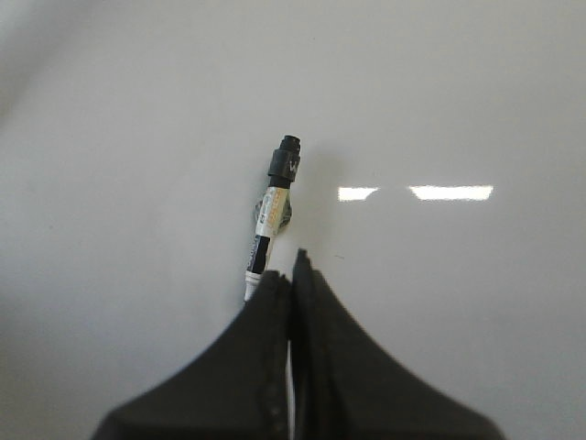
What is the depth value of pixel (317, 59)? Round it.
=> Looks like 38 centimeters.
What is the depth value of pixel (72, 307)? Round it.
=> Looks like 37 centimeters.
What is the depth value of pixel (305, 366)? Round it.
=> Looks like 9 centimeters.
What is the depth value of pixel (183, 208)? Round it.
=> Looks like 37 centimeters.
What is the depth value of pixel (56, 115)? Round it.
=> Looks like 39 centimeters.
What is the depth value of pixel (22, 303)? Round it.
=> Looks like 37 centimeters.
